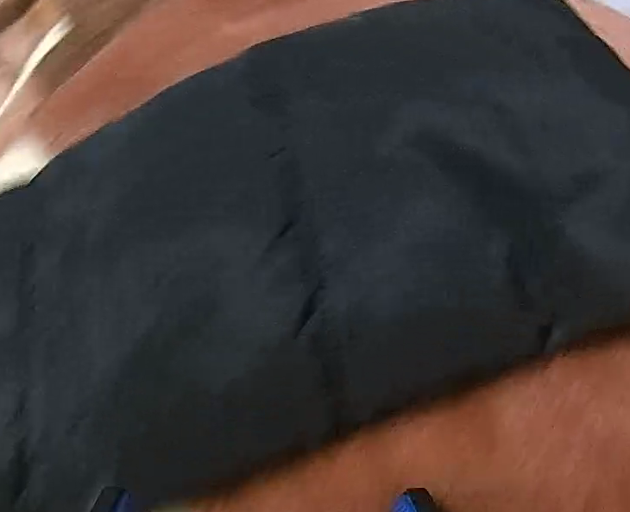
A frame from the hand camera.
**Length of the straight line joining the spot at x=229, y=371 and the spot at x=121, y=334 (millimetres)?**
37

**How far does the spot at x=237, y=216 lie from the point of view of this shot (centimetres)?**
14.6

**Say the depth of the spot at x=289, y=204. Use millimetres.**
143

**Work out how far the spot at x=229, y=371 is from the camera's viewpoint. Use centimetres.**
13.1

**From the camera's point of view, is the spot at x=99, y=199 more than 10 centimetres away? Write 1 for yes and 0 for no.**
1

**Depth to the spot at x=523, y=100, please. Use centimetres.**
14.6

